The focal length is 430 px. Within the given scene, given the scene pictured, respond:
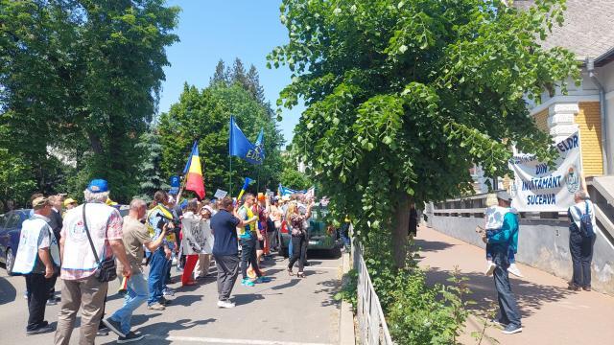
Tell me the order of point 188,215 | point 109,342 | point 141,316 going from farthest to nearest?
point 188,215 → point 141,316 → point 109,342

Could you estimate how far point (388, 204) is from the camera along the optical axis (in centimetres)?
620

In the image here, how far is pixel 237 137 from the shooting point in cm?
1232

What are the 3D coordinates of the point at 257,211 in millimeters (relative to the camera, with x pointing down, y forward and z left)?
(1023, 11398, 1301)

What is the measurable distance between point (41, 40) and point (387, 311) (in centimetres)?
2309

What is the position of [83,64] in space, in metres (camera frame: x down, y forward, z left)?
(-5.71, 22.89, 11.80)

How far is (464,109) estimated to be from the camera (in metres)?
6.46

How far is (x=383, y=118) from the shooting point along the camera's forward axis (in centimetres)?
522

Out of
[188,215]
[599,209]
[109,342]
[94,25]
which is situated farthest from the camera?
[94,25]

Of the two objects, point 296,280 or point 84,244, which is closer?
point 84,244

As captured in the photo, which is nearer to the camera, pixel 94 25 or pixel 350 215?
pixel 350 215

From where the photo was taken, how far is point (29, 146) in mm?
21469

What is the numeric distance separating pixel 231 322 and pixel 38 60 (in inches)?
802

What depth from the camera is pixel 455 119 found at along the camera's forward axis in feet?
20.1

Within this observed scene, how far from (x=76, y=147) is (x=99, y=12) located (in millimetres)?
8079

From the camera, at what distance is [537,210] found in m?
10.2

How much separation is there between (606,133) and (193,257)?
11790 millimetres

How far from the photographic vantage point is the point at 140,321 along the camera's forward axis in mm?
6641

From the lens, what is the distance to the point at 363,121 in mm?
5398

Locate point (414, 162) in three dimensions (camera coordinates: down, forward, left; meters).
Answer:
(-0.14, 6.15, -1.53)

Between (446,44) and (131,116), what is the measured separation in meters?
21.4

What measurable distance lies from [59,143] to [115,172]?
383 centimetres

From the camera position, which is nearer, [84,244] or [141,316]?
[84,244]
